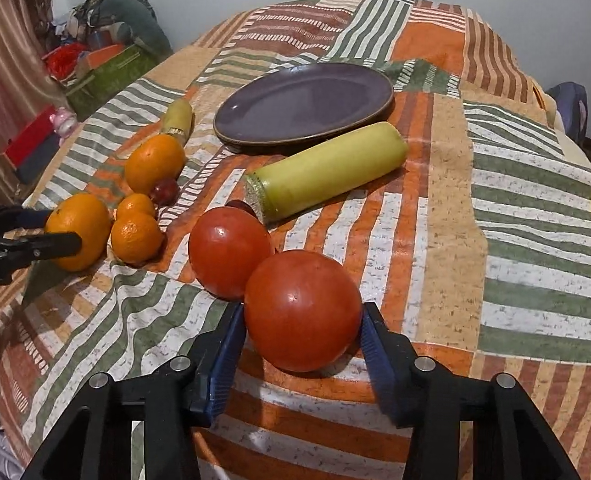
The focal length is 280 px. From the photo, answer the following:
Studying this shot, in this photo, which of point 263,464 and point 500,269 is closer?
point 263,464

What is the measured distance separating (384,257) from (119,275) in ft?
0.518

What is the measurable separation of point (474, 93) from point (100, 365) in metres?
0.418

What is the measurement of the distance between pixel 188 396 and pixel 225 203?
154 mm

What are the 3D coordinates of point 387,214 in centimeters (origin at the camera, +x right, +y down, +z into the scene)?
(5.6, -1.6, 16.5)

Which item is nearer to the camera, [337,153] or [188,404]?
[188,404]

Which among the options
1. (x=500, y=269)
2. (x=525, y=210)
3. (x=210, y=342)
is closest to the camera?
(x=210, y=342)

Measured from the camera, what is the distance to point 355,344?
0.117 meters

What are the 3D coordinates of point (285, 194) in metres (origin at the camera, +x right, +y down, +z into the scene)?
(-0.006, -0.027, 0.167)

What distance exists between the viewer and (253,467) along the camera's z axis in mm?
79

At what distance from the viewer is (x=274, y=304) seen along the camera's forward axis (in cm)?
9.7

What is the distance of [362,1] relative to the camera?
1.426ft

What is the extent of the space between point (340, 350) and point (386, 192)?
115 millimetres

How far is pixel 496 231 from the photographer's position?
136 millimetres

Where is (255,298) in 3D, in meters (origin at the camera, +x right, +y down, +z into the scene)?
(-0.015, 0.022, 0.104)

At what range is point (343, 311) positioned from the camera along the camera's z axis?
3.85 inches

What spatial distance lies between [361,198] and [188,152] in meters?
0.191

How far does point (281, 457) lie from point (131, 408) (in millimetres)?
59

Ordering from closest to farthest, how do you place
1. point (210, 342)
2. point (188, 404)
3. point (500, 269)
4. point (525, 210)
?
point (188, 404) → point (210, 342) → point (500, 269) → point (525, 210)

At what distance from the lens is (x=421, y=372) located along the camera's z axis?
6.7cm

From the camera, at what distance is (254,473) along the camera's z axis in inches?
3.07

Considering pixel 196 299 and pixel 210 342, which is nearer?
pixel 210 342

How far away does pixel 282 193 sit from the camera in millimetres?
166
